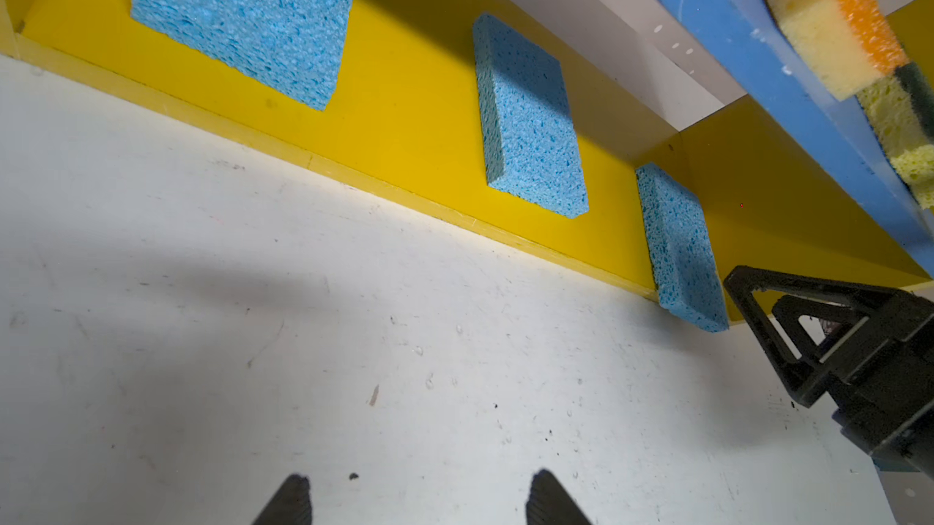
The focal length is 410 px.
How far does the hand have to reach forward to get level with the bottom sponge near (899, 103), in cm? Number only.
17.6

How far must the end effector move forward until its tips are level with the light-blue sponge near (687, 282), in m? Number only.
0.205

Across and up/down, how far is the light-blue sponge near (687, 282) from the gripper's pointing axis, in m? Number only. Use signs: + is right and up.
[0.203, -0.069]

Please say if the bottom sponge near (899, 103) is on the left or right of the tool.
right

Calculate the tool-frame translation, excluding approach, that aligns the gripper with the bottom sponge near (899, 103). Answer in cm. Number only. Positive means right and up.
[26.8, 5.5]

